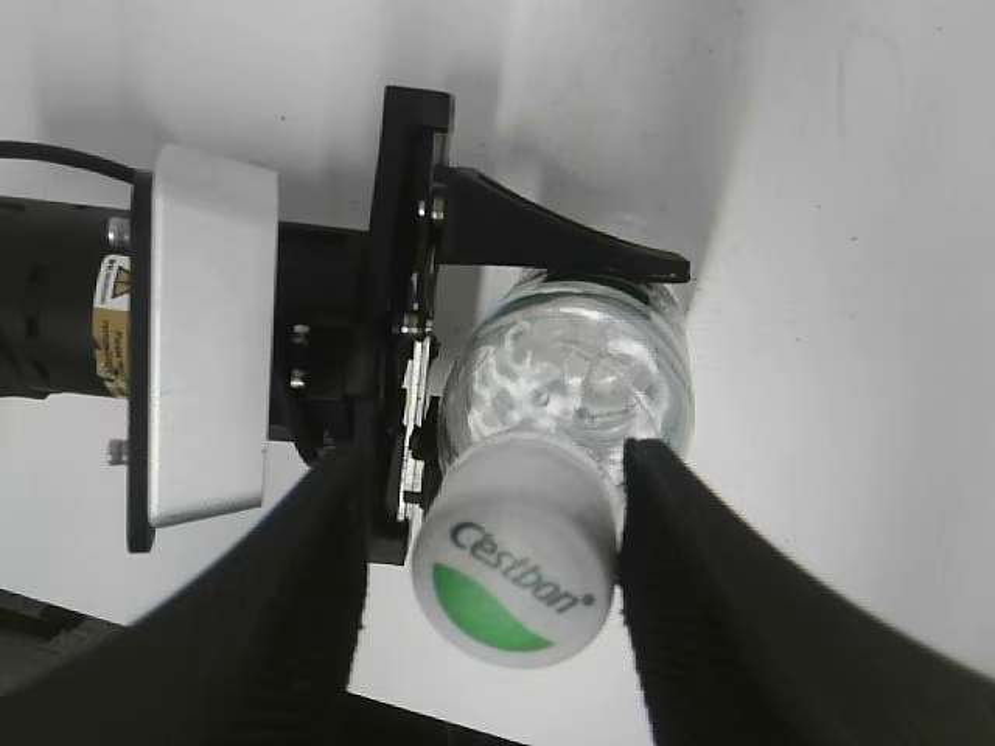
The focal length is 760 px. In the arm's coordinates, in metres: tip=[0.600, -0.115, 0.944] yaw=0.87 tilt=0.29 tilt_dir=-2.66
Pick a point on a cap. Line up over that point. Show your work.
Cap: pixel (510, 575)
Where the gripper would land: (493, 504)
Offset right in the picture ~ 0.006 m
Offset up in the picture ~ -0.004 m
Picture right, in the arm's axes = (cos(yaw), sin(yaw)) = (cos(0.87), sin(0.87)) = (0.645, 0.764)
Picture up, in the arm's axes = (-sin(yaw), cos(yaw)) = (-0.764, 0.645)
Move = offset right * picture right + offset up * picture up = 0.006 * (0.645, 0.764) + (-0.004) * (-0.764, 0.645) = (0.007, 0.002) m
Target = tip + move = (0.600, -0.115) + (0.007, 0.002) = (0.607, -0.113) m
Length of the move = sqrt(0.007**2 + 0.002**2) = 0.007 m
Lined up already (within 0.02 m)? 0.007 < 0.02, so yes
